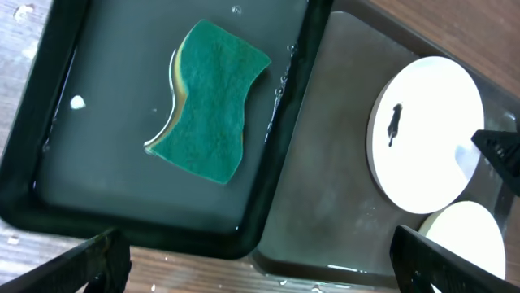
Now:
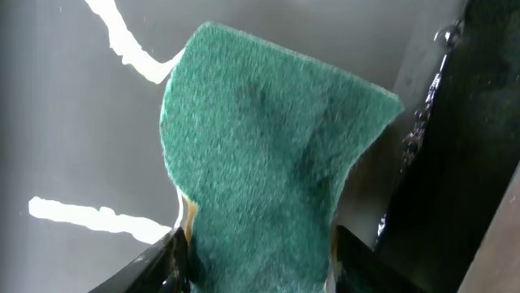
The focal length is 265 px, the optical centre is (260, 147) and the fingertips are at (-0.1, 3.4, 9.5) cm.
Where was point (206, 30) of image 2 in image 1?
[203, 22]
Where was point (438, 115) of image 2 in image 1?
[289, 78]
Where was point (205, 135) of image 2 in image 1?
[198, 57]
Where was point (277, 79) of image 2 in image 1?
[226, 43]
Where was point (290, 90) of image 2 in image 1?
[232, 49]
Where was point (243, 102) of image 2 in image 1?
[213, 48]
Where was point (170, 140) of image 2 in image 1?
[184, 57]
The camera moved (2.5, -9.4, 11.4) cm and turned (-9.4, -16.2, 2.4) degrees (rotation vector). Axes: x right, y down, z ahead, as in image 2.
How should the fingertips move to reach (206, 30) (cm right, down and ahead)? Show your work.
Match in image 1: (203, 22)
Lens distortion: small
With the camera's turn undone = (203, 22) rotated by (9.4, 16.2, -2.4) degrees = (271, -31)
Parallax in x = 271 - 206 = 65 px
Pixels from centre = 271 - 260 = 11 px
Depth = (focal length * move right - pixels from centre * move ahead) / parallax = (265 * 2.5 - 11 * 11.4) / 65 = (662.5 - 125.4) / 65 = 537.1 / 65 = 8.3 cm
Right of the camera = (x - centre x) * depth / focal length = (206 - 260) * 8.3 / 265 = -1.7 cm
Down from the camera = (y - centre y) * depth / focal length = (30 - 147) * 8.3 / 265 = -3.7 cm
Offset = (right, down, depth) - fingertips = (-1.7, -3.7, 8.3) - (-0.1, 3.4, 9.5) = (-1.6, -7.1, -1.2) cm
If I closed now, would that point be between the fingertips? no
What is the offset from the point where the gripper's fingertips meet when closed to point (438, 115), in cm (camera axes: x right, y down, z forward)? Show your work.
Match in image 1: (289, 78)
Lens distortion: small
With the camera's turn undone = (289, 78) rotated by (9.4, 16.2, -2.4) degrees = (370, 18)
Parallax in y = 18 - 115 = -97 px
Pixels from centre = 18 - 147 = -129 px
Depth = (focal length * move down - pixels from centre * move ahead) / parallax = (265 * (-9.4) - (-129) * 11.4) / (-97) = (-2491 - (-1470.6)) / (-97) = -1020.4 / (-97) = 10.5 cm
Right of the camera = (x - centre x) * depth / focal length = (438 - 260) * 10.5 / 265 = 7.1 cm
Down from the camera = (y - centre y) * depth / focal length = (115 - 147) * 10.5 / 265 = -1.3 cm
Offset = (right, down, depth) - fingertips = (7.1, -1.3, 10.5) - (-0.1, 3.4, 9.5) = (7.2, -4.7, 1.0) cm
If I closed now, would that point be between the fingertips? no
